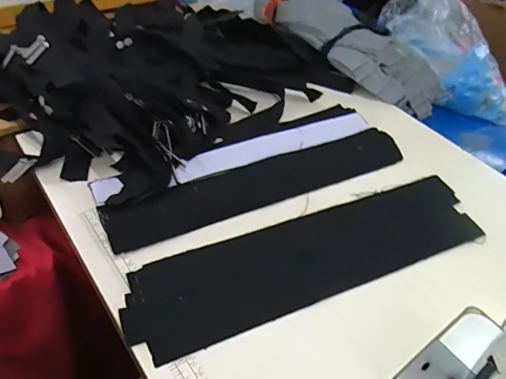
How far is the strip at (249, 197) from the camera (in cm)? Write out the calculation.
Opposite edges: (106, 232), (397, 147)
Real span ~ 37.9 cm
Span in pixels = sqrt((397 - 106)**2 + (232 - 147)**2) = 303 px
Focal length ~ 400 px
Depth = focal length * real span / span in pixels = 400 * 37.9 / 303 = 50.0 cm
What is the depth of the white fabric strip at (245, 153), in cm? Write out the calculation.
Opposite edges: (92, 194), (365, 120)
Real span ~ 38.0 cm
Span in pixels = sqrt((365 - 92)**2 + (194 - 120)**2) = 283 px
Depth = focal length * real span / span in pixels = 400 * 38.0 / 283 = 53.7 cm
